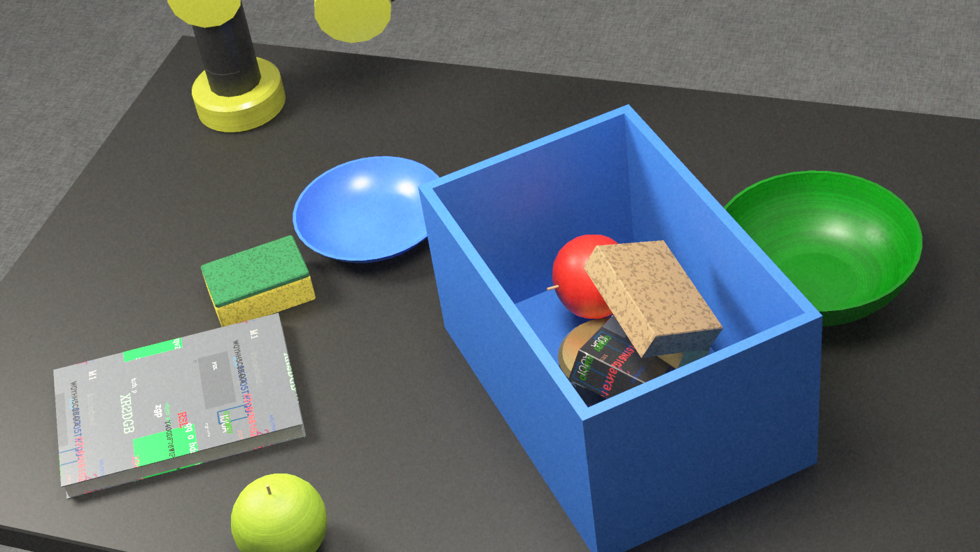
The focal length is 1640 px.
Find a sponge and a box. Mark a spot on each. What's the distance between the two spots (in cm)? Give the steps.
Sponge: at (258, 281), depth ~ 151.0 cm
Box: at (652, 298), depth ~ 129.1 cm
Gap in the image plane ~ 34.1 cm
Depth gap = 151.0 - 129.1 = 21.9 cm
Distance = sqrt(gap in the image plane**2 + depth gap**2) = sqrt(34.1**2 + 21.9**2) = 40.5 cm
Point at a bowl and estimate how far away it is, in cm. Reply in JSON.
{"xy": [364, 209], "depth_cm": 161.5}
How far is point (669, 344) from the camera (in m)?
1.28
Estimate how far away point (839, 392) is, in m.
1.38
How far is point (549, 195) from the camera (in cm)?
143.3
